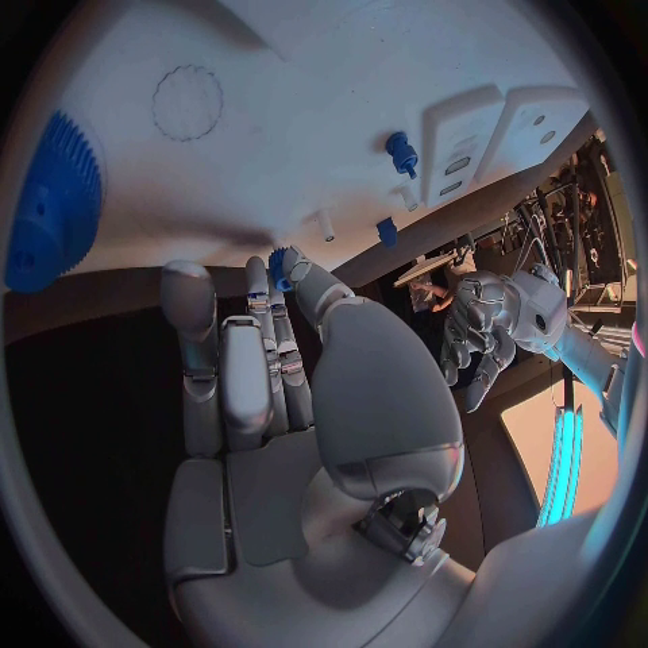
Looking through the camera, the spot at (235, 208) is about 83 mm away.
The range from the camera to the spot at (378, 174) is 103 mm.
Between the spot at (255, 250) and the spot at (207, 265), the distance is 38 mm.
Subtracting the depth of the spot at (255, 250) from that of the spot at (455, 262) gives 1117 mm.
Of the spot at (181, 212) and the spot at (342, 184), the camera is closer to the spot at (181, 212).
The range from the camera to the spot at (207, 265) is 116 mm.
